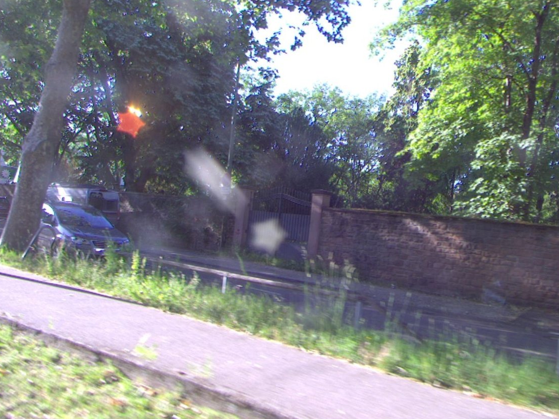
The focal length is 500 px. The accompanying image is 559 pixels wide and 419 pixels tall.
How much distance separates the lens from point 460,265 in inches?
629

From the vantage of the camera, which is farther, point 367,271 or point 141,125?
point 141,125

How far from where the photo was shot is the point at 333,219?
767 inches

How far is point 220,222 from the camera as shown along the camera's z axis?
2368 centimetres

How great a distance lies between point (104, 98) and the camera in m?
37.4

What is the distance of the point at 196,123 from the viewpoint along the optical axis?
33.7 metres

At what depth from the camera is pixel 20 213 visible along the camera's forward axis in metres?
11.4

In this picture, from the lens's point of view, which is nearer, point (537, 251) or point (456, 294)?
point (537, 251)

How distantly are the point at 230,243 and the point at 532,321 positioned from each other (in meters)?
13.8

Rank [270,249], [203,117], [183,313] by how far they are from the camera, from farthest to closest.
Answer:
[203,117] > [270,249] > [183,313]

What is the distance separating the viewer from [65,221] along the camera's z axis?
15.5m

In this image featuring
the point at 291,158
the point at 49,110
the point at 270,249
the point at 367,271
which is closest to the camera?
the point at 49,110

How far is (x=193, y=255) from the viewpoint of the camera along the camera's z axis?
2302 centimetres

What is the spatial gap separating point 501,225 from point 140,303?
12.0 m

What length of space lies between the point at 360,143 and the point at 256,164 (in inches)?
727

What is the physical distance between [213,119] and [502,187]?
17647mm

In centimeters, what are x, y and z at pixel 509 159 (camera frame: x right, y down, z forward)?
(810, -171, 1689)

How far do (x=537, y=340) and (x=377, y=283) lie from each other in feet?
26.5

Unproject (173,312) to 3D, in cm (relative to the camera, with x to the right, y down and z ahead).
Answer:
(-149, 141, 712)

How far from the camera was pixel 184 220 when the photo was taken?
2505cm

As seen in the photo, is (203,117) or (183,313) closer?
(183,313)

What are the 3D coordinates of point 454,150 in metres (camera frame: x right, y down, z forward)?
(7.04, -2.26, 19.56)

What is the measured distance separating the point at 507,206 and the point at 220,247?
12666 millimetres
